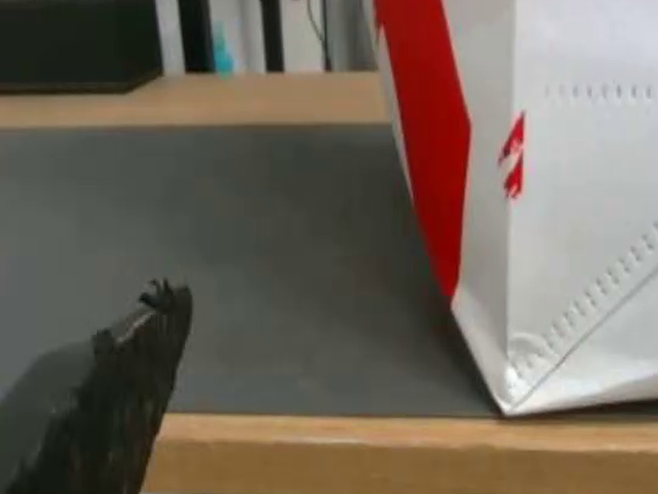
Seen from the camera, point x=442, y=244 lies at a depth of 28 cm.
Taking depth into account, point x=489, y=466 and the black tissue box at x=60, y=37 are 72 cm apart.
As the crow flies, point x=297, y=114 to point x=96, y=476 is 60 cm.
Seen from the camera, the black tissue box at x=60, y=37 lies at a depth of 80 cm.
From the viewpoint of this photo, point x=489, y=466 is 26 cm away.
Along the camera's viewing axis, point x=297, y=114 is 67 cm out.
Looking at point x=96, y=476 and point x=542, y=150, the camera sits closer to point x=96, y=476.
